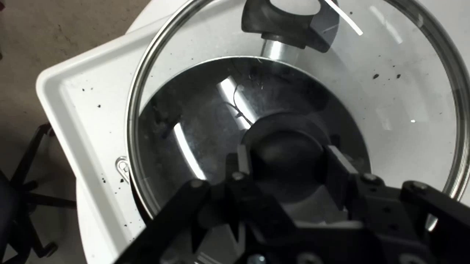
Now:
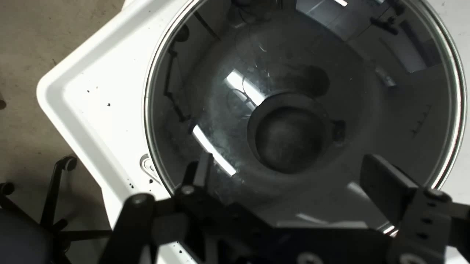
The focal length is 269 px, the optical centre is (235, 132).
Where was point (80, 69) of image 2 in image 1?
[80, 70]
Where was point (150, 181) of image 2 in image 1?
[121, 180]
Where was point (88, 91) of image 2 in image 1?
[83, 89]
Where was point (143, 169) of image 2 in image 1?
[117, 169]
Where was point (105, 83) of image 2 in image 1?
[100, 87]
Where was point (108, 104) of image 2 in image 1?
[99, 105]
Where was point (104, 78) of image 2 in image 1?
[100, 82]
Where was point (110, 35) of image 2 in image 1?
[114, 50]
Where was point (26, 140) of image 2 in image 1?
[15, 97]
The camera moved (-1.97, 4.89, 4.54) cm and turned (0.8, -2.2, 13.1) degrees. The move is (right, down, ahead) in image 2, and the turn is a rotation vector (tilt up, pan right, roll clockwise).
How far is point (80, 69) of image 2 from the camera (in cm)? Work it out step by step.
Same point in image 1: (80, 70)
Lens distortion: small
Without the rotation = (80, 70) rotated by (-0.8, 2.2, -13.1) degrees = (84, 110)
Shift in y = 110 - 69 = 41 px
Pixels from centre = 110 - 132 = -22 px
Depth = (focal length * move down - pixels from centre * move ahead) / shift = (269 * 4.89 - (-22) * 4.54) / 41 = (1315.41 - (-99.88)) / 41 = 1415.29 / 41 = 34.5 cm
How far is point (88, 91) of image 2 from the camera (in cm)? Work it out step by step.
Same point in image 1: (83, 89)
Lens distortion: small
Without the rotation = (83, 89) rotated by (-0.8, 2.2, -13.1) degrees = (91, 127)
Shift in y = 127 - 91 = 36 px
Pixels from centre = 127 - 132 = -5 px
Depth = (focal length * move down - pixels from centre * move ahead) / shift = (269 * 4.89 - (-5) * 4.54) / 36 = (1315.41 - (-22.7)) / 36 = 1338.11 / 36 = 37.2 cm
